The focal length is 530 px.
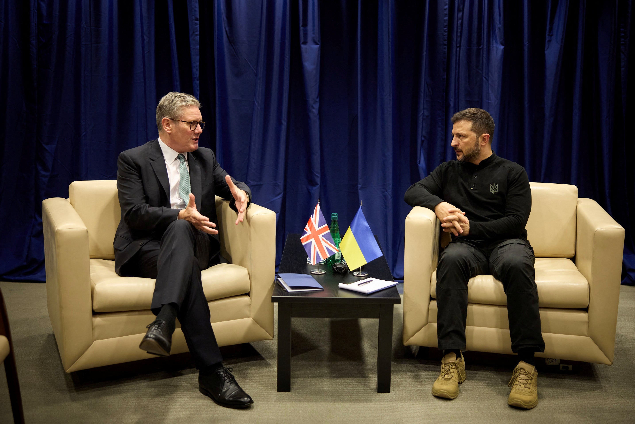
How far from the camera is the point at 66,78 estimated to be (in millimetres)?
3564

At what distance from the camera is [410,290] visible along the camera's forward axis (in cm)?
238

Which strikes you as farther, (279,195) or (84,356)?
(279,195)

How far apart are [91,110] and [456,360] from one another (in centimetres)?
283

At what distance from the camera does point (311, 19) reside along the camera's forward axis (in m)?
3.49

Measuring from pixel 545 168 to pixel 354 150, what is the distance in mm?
1332

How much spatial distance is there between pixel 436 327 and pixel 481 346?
0.21 metres

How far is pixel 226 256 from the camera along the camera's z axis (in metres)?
2.73

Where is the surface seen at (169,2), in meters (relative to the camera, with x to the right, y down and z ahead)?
(-0.97, -1.37, 3.46)

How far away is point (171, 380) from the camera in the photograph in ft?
7.48

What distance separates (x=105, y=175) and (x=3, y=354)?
7.42 ft

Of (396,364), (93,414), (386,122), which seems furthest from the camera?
(386,122)

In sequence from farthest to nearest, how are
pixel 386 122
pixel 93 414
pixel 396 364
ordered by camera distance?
pixel 386 122 > pixel 396 364 > pixel 93 414

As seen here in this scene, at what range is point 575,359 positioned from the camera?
2288mm

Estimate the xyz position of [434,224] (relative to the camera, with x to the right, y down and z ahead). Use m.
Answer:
(0.54, 0.06, 2.44)

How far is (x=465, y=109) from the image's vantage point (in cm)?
359

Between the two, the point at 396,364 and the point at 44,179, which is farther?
the point at 44,179

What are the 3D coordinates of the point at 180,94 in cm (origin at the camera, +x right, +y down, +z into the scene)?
(-68, -59, 264)

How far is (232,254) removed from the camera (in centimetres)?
264

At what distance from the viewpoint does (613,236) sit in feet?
7.32

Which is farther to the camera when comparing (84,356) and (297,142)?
(297,142)

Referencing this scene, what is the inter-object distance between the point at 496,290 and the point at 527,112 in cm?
178

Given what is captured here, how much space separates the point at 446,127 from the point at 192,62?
1.77 metres
